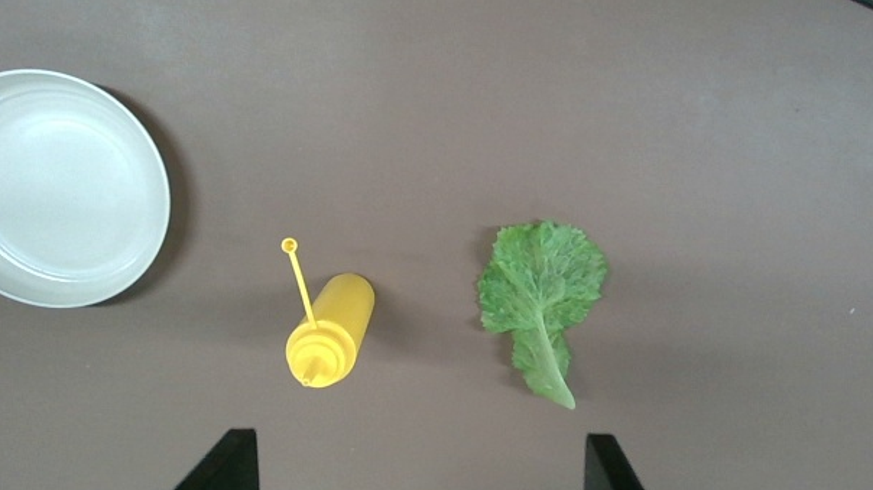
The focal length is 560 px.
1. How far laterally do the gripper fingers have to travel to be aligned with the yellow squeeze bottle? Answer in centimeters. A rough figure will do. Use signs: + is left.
+8
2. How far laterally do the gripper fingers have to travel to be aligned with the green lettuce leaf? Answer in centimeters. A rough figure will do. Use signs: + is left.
-9
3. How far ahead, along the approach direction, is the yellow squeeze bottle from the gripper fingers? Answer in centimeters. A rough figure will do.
20
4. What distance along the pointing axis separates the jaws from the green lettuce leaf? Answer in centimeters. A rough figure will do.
34
